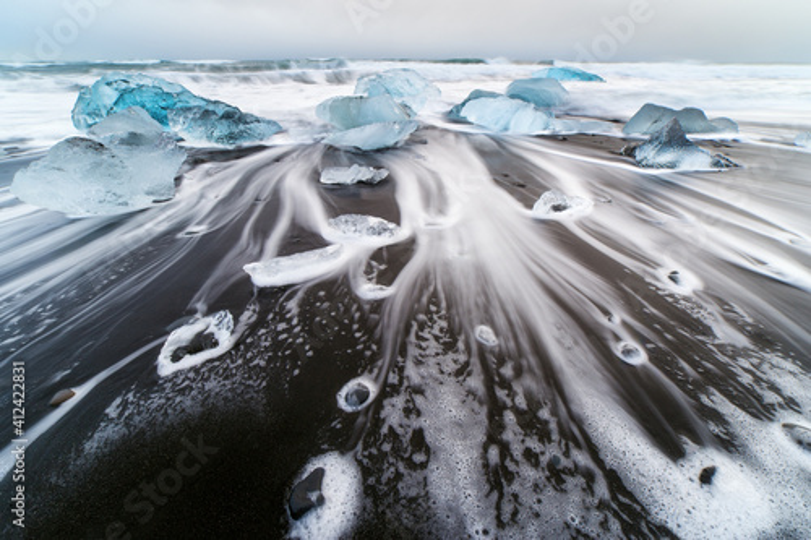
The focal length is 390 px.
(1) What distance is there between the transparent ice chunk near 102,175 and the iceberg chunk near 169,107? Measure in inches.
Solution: Around 89.4in
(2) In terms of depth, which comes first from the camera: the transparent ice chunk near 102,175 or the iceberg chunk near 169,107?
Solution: The transparent ice chunk
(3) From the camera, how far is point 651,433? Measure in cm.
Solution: Around 104.3cm
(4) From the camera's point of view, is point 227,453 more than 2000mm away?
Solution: No
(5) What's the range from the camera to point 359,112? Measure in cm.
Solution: Around 340.0cm
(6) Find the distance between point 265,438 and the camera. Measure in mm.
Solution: Around 1024mm
